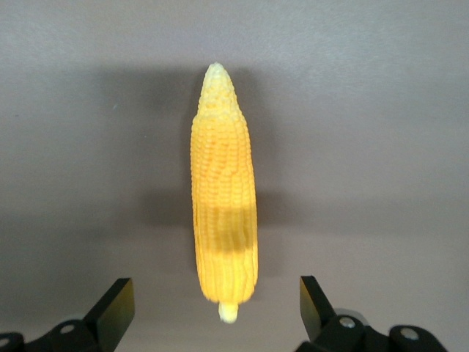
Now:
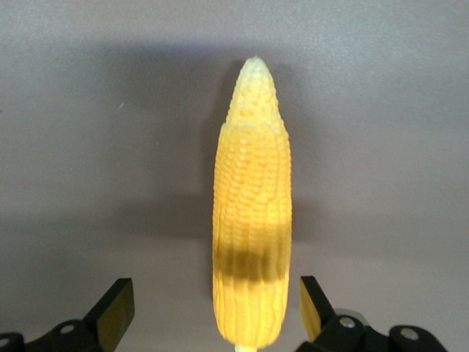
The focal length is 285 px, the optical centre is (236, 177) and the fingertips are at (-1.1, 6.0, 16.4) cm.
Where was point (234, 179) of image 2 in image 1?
[204, 158]
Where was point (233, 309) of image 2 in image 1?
[212, 270]
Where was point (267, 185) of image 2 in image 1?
[230, 161]
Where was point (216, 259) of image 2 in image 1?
[196, 228]
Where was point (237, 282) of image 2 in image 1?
[213, 245]
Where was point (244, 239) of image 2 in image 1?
[215, 206]
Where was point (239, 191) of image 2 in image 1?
[209, 167]
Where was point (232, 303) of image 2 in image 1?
[211, 264]
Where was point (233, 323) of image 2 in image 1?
[213, 282]
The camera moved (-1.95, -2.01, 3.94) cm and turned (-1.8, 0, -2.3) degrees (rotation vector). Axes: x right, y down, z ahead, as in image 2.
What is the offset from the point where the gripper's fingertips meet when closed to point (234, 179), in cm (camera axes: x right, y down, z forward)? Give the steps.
Match in image 1: (204, 158)
Lens distortion: small
Without the rotation = (204, 158) rotated by (1.8, 0, 2.3) degrees = (205, 148)
Parallax in y = 148 - 179 = -31 px
Pixels from centre = 148 - 177 = -29 px
Depth = (focal length * move down - pixels from centre * move ahead) / parallax = (285 * (-2.01) - (-29) * 3.94) / (-31) = (-572.85 - (-114.26)) / (-31) = -458.59 / (-31) = 14.8 cm
Right of the camera = (x - centre x) * depth / focal length = (234 - 236) * 14.8 / 285 = -0.1 cm
Down from the camera = (y - centre y) * depth / focal length = (179 - 177) * 14.8 / 285 = 0.1 cm
Offset = (right, down, depth) - fingertips = (-0.1, 0.1, 14.8) - (-1.1, 6.0, 16.4) = (1.0, -5.9, -1.6) cm
Is that point where the fingertips would close? no
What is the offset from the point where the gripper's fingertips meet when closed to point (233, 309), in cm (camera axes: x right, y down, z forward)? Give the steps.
Match in image 1: (212, 270)
Lens distortion: small
Without the rotation = (212, 270) rotated by (1.8, 0, 2.3) degrees = (209, 259)
Parallax in y = 259 - 309 = -50 px
Pixels from centre = 259 - 177 = 82 px
Depth = (focal length * move down - pixels from centre * move ahead) / parallax = (285 * (-2.01) - 82 * 3.94) / (-50) = (-572.85 - 323.08) / (-50) = -895.93 / (-50) = 17.9 cm
Right of the camera = (x - centre x) * depth / focal length = (233 - 236) * 17.9 / 285 = -0.2 cm
Down from the camera = (y - centre y) * depth / focal length = (309 - 177) * 17.9 / 285 = 8.3 cm
Offset = (right, down, depth) - fingertips = (-0.2, 8.3, 17.9) - (-1.1, 6.0, 16.4) = (0.9, 2.3, 1.5) cm
Is that point where the fingertips would close? no
